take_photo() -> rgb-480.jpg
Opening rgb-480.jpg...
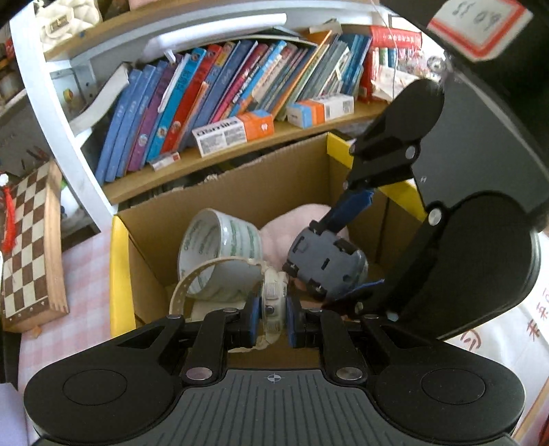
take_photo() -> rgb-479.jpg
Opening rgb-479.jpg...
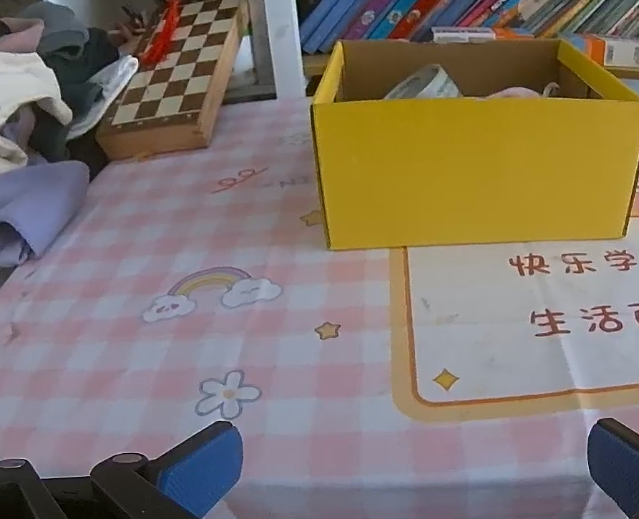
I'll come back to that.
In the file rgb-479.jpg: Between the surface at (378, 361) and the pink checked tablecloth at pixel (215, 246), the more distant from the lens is the pink checked tablecloth at pixel (215, 246).
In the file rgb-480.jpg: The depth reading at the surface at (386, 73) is 20.0 in.
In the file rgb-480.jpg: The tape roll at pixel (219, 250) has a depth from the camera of 7.8 in.
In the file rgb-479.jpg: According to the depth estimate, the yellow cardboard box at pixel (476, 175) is 14.4 in from the camera.
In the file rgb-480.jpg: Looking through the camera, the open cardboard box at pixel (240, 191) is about 10.0 in away.
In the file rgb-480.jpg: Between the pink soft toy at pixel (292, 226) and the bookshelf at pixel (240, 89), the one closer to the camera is the pink soft toy.
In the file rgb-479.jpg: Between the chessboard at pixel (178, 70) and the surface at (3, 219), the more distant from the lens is the chessboard at pixel (178, 70).
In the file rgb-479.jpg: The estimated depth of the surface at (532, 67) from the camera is 20.0 in.
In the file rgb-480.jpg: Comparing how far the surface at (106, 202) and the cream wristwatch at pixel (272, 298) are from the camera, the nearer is the cream wristwatch at pixel (272, 298).
